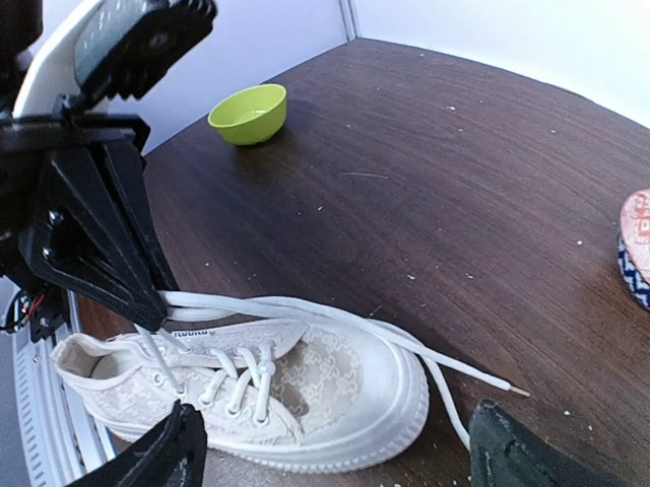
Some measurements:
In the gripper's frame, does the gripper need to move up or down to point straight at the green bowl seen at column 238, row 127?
up
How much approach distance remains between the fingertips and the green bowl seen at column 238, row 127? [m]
0.361
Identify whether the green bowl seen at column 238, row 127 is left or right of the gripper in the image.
left
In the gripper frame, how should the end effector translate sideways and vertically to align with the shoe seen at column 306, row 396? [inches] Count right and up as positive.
[-0.6, -2.4]
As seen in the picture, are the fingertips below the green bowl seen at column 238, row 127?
yes
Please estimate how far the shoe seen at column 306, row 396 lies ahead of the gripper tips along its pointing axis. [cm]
6.4
